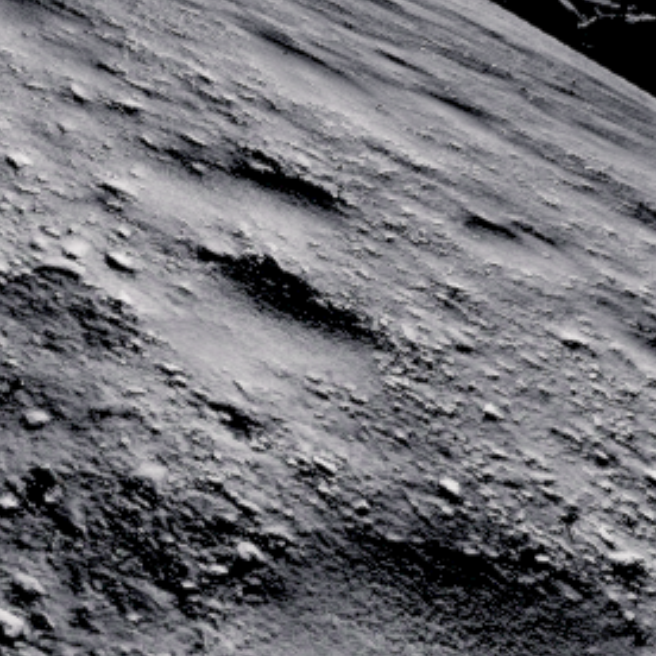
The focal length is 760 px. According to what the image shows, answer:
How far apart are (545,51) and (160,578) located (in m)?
16.3

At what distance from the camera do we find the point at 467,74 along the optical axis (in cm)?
874

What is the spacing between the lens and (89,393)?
1.85 m

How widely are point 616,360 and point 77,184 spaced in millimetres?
2406

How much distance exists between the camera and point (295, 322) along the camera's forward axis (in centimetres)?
255

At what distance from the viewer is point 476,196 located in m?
4.75

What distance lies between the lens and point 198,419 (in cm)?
195

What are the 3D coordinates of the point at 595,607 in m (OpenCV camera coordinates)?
(0.66, 0.68, 2.06)

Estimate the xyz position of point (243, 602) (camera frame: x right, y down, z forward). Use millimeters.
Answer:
(-174, 533, 1582)

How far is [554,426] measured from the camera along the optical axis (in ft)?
8.98

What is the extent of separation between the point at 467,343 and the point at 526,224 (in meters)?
1.96

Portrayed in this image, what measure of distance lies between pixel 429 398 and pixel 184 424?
3.00 ft

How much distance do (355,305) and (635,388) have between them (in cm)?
130

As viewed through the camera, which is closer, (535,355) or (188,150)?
(535,355)

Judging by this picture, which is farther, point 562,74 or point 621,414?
point 562,74

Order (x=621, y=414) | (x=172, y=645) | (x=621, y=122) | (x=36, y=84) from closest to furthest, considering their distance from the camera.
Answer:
1. (x=172, y=645)
2. (x=621, y=414)
3. (x=36, y=84)
4. (x=621, y=122)

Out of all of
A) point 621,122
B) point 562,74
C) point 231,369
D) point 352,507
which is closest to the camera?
point 352,507

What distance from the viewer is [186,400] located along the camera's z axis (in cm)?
199

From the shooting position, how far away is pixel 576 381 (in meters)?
3.12

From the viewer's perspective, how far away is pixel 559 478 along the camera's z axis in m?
2.47

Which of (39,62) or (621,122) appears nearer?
(39,62)

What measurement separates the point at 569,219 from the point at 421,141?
113 centimetres

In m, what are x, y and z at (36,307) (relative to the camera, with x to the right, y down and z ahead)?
(-0.79, -0.06, 2.02)
